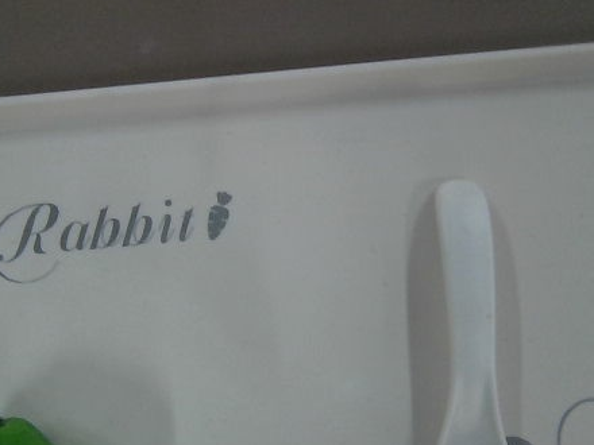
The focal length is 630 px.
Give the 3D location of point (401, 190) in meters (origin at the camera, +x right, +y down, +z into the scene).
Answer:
(0.036, -0.011, 0.221)

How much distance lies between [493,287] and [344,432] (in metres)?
0.073

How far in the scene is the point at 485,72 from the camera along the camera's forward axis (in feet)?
0.710

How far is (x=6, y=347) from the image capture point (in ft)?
0.721

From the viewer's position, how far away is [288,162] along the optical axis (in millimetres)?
220

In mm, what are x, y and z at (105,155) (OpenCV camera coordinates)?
(-66, -23, 219)

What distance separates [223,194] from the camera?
0.220m

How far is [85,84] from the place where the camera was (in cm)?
22.0

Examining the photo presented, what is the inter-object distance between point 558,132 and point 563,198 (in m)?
0.023

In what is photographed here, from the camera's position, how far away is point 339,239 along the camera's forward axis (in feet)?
0.725

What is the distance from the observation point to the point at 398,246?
0.221m

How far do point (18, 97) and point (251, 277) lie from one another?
0.325 feet

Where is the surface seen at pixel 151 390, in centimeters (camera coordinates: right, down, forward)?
(-5.2, 6.0, 22.1)

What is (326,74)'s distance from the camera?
0.701ft

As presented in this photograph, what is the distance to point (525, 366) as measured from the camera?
0.223 m

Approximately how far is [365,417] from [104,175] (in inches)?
4.96

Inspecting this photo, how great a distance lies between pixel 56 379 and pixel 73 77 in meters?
0.107

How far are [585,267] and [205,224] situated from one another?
0.134m
